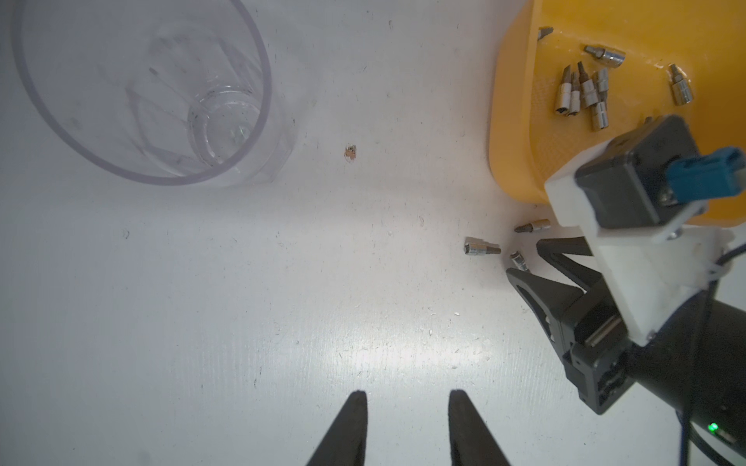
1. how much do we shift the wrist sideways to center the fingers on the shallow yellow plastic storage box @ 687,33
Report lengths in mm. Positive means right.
254
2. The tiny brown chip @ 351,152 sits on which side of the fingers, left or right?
left
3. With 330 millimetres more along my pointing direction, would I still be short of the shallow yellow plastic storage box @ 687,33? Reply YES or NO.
NO
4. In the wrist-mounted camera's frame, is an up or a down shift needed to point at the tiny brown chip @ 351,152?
up
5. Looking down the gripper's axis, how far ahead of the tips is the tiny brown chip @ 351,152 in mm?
149
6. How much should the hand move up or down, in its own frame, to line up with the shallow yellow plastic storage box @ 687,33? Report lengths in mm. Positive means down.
-137
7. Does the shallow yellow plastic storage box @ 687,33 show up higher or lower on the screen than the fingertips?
higher
